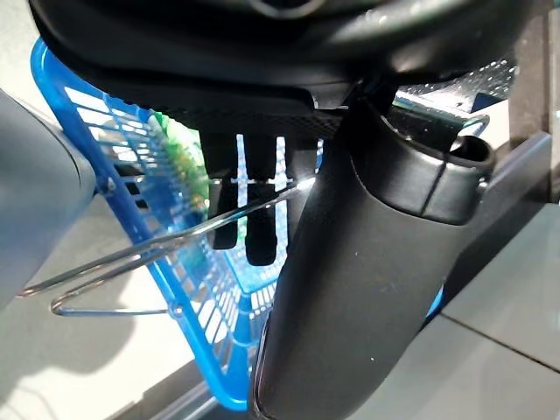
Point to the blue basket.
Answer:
(206, 314)

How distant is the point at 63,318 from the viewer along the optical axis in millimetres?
522

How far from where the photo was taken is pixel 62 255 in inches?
20.15

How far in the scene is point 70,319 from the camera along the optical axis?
20.74 inches

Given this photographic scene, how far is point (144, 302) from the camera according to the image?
576 millimetres

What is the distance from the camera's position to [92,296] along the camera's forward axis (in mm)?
539

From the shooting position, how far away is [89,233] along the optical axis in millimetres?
525
